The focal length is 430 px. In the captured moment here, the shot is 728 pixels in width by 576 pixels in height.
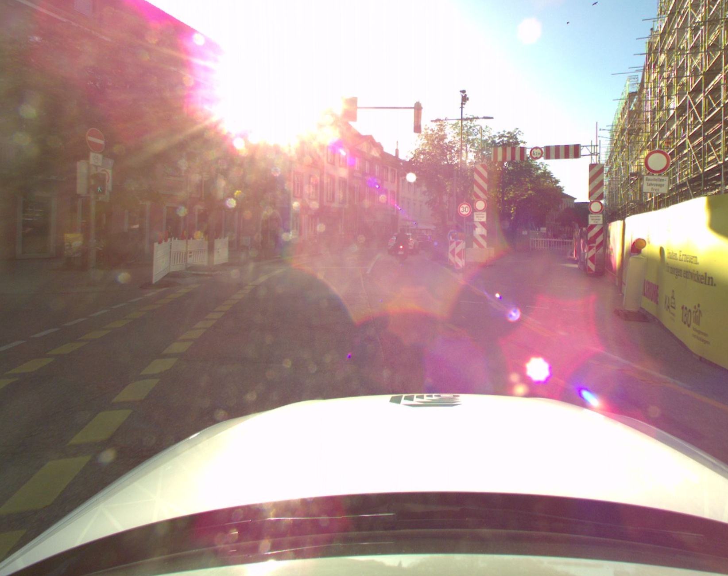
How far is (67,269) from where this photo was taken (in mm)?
16334

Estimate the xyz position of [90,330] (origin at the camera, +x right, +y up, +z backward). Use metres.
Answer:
(-3.99, -0.56, -7.10)

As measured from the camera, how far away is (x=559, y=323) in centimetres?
683

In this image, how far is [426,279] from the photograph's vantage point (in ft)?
42.8

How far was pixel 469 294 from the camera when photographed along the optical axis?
397 inches

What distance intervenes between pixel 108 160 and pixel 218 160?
10.2ft

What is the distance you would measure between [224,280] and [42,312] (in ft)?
14.5

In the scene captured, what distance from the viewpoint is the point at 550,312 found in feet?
25.6

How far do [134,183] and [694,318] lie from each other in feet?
55.9

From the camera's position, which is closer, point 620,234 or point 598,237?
point 620,234

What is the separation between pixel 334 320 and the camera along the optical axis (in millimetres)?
7230

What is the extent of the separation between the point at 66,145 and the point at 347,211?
115 ft

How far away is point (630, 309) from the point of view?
7552mm

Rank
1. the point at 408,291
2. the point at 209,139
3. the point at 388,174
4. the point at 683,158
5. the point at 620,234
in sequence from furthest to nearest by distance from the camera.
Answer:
the point at 388,174 > the point at 683,158 > the point at 209,139 > the point at 620,234 > the point at 408,291

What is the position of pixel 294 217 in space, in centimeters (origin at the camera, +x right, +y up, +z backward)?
(-605, 633, -3916)

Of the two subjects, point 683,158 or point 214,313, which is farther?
point 683,158

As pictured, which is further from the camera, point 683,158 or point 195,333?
point 683,158

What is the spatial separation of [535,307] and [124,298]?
8675 mm

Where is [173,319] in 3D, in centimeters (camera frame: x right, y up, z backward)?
(-302, -46, -756)

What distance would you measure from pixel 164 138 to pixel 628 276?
46.1 feet

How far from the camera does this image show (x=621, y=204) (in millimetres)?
33867

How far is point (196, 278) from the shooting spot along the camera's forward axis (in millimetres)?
13199

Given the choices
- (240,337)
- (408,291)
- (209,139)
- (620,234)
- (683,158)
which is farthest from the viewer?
(683,158)
